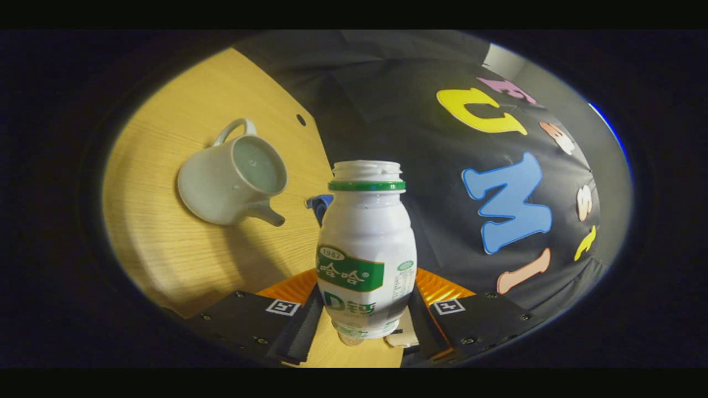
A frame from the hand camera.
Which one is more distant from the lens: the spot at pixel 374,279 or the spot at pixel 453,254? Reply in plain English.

My answer is the spot at pixel 453,254.

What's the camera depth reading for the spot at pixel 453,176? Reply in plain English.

Approximately 0.439 m.

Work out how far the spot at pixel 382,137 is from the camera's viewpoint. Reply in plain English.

The depth is 0.488 m.

